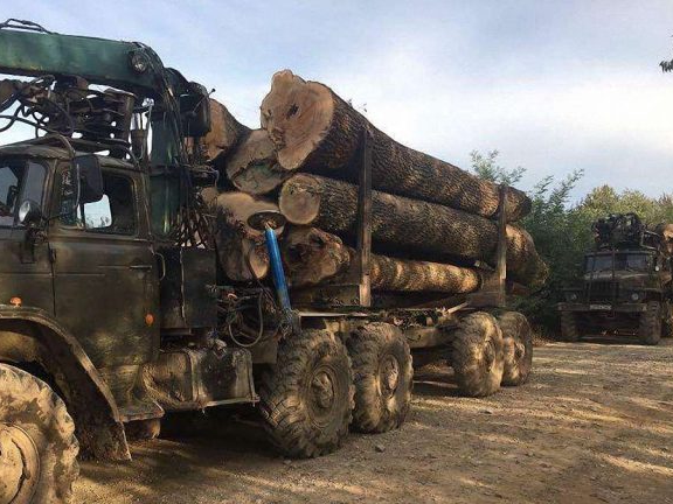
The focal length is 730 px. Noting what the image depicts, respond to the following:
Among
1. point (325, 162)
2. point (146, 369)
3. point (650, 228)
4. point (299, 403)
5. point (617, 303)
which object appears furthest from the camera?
point (650, 228)

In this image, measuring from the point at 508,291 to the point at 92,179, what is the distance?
366 inches

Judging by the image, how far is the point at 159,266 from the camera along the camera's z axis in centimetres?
534

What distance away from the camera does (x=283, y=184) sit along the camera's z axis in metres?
7.23

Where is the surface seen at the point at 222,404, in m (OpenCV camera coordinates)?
(-0.87, 1.17, 5.54)

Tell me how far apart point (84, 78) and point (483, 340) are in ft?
20.4

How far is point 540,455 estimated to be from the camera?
254 inches

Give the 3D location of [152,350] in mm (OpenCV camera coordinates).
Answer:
(-1302, 698, 5105)

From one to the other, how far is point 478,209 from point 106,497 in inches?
284

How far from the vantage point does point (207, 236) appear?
5.98 metres

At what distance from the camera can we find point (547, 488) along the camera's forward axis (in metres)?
5.46

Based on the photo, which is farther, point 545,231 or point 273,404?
point 545,231

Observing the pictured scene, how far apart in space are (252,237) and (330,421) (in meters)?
1.79

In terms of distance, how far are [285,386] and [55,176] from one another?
2.61m

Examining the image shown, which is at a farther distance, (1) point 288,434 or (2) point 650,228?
(2) point 650,228

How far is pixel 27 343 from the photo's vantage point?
4.15 m

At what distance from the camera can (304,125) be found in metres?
7.33

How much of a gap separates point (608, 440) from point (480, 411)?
68.7 inches

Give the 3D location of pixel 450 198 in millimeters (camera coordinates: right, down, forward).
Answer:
(1546, -723, 9960)

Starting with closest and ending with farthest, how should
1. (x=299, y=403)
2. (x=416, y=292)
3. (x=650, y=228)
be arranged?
1. (x=299, y=403)
2. (x=416, y=292)
3. (x=650, y=228)

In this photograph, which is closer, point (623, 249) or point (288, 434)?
point (288, 434)

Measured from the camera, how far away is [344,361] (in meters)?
6.70

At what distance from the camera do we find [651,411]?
878cm
